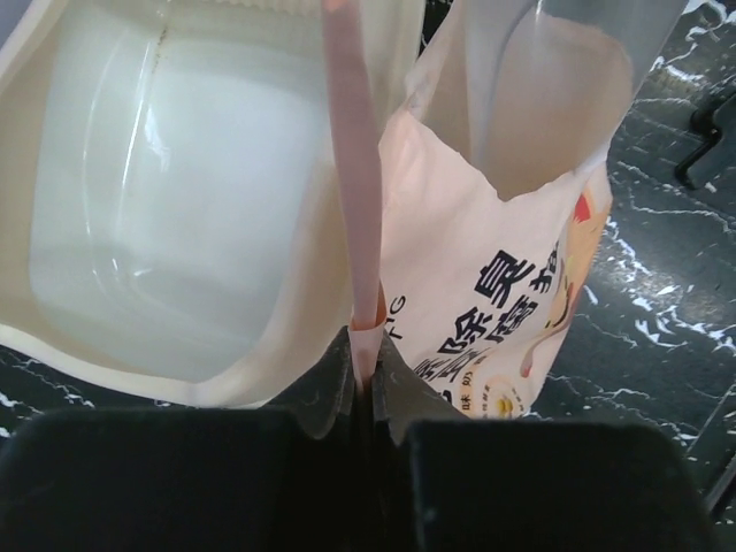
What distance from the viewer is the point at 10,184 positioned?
0.319 metres

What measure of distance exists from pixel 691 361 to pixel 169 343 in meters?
0.429

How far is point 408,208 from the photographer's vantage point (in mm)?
136

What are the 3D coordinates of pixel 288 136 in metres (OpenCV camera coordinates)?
(-0.071, -0.125, 0.390)

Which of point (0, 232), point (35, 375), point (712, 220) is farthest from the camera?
point (35, 375)

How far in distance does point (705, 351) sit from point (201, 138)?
0.455 m

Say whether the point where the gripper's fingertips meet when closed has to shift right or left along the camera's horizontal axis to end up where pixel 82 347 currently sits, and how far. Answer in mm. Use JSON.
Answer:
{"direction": "left", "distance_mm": 194}

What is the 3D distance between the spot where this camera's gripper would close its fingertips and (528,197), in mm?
80

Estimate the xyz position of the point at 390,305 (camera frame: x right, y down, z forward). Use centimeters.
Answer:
(0.7, 0.8, 14.8)

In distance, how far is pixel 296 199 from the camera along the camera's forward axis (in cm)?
39.1

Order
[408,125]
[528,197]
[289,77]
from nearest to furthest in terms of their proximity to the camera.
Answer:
[408,125] < [528,197] < [289,77]

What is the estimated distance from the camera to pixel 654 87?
339 millimetres

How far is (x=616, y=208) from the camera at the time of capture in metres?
0.349

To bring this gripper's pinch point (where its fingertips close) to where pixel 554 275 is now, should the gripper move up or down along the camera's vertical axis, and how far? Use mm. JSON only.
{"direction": "up", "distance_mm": 21}

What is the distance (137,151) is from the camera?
1.357ft

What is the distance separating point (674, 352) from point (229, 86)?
432mm

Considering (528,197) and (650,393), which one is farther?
(650,393)

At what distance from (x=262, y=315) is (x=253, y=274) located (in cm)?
3.8

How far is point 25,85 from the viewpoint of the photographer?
1.015ft

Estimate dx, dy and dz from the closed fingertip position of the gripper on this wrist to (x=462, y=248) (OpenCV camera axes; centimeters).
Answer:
(3.5, -3.0, 0.8)

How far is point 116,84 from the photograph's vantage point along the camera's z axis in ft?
1.276

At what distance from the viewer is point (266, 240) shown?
0.398m

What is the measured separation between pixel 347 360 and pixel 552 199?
4.29 inches

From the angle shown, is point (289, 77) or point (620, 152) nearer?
point (620, 152)

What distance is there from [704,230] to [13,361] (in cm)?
64.8

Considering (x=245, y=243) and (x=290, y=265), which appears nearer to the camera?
(x=290, y=265)

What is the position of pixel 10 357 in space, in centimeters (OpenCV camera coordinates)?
(-37.2, 8.0, 46.0)
